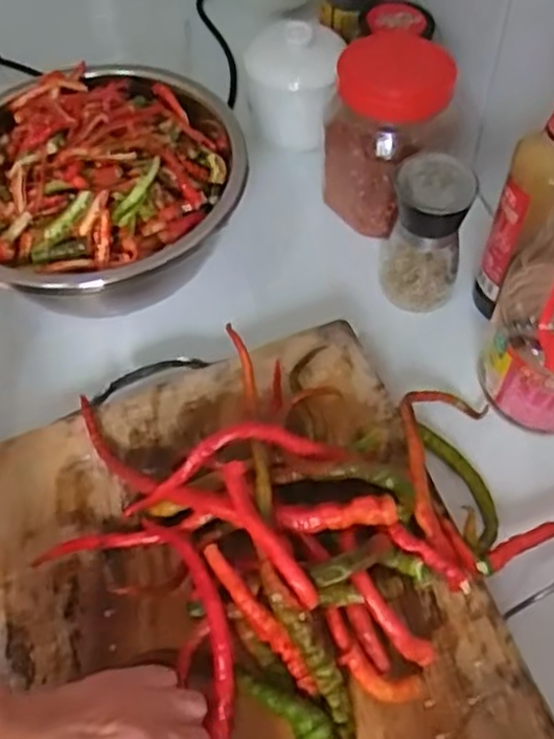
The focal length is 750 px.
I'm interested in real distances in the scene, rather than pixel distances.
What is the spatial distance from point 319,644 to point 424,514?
10.6 cm

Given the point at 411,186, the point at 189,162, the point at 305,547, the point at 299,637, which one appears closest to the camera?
the point at 299,637

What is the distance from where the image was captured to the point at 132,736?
38.5 cm

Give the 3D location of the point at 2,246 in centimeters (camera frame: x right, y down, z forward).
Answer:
(-20.5, -9.3, 56.4)

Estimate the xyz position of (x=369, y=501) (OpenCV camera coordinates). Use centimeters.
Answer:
(5.6, 7.8, 46.4)

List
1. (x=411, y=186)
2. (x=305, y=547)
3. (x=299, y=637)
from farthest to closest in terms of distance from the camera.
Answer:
(x=411, y=186) > (x=305, y=547) > (x=299, y=637)

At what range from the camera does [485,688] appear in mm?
460

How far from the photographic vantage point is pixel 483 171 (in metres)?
0.724

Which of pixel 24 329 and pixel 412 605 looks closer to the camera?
pixel 412 605

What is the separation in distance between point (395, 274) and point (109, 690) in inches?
14.94

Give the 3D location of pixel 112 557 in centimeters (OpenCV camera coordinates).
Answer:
(-10.6, 11.9, 50.8)

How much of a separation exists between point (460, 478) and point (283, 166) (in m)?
0.358

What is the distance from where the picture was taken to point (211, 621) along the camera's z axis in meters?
0.465

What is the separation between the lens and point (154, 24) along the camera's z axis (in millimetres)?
1039

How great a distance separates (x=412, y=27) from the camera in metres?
0.651

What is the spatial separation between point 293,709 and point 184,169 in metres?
0.396

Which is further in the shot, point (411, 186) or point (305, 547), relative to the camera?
point (411, 186)

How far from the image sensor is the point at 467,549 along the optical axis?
48.3 cm

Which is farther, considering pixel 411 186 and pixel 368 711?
pixel 411 186

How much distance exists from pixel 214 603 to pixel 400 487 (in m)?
0.132

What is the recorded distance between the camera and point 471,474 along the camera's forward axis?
566 millimetres

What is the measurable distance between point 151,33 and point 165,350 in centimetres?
63.8

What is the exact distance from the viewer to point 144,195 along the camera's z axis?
56.7 cm
